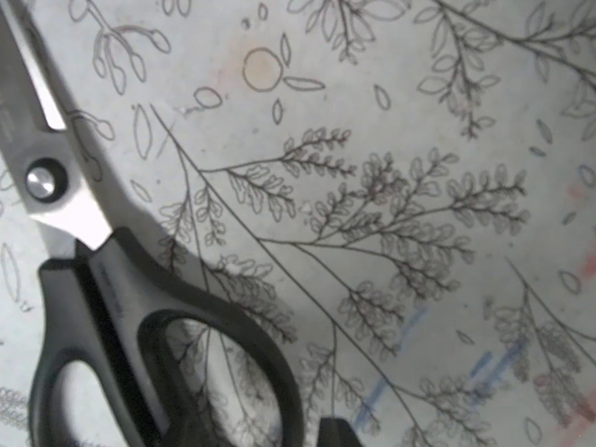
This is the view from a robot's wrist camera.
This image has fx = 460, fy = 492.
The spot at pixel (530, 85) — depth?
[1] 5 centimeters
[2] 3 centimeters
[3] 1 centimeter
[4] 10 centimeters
4
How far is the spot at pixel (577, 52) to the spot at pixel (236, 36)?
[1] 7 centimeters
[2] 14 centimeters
1
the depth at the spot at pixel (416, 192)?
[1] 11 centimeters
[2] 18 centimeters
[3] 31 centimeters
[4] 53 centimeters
1
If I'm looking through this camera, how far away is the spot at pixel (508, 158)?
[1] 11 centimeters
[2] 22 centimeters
1
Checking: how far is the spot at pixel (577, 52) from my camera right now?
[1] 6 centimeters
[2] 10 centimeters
2
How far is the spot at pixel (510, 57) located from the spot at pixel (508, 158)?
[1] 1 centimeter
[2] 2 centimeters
2
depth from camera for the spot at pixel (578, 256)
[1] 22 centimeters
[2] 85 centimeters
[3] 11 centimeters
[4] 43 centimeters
3
